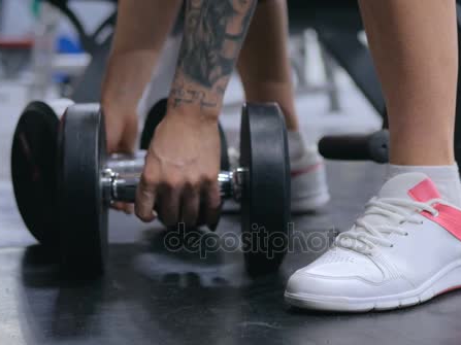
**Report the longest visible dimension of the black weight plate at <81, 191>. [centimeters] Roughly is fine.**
Approximately 19 centimeters

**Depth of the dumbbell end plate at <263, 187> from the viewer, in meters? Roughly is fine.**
Approximately 1.20 meters

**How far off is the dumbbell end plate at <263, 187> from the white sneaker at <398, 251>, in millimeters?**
Approximately 168 millimeters

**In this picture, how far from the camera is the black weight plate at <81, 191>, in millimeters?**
Approximately 1178 millimeters

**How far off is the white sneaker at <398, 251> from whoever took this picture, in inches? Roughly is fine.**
Approximately 46 inches

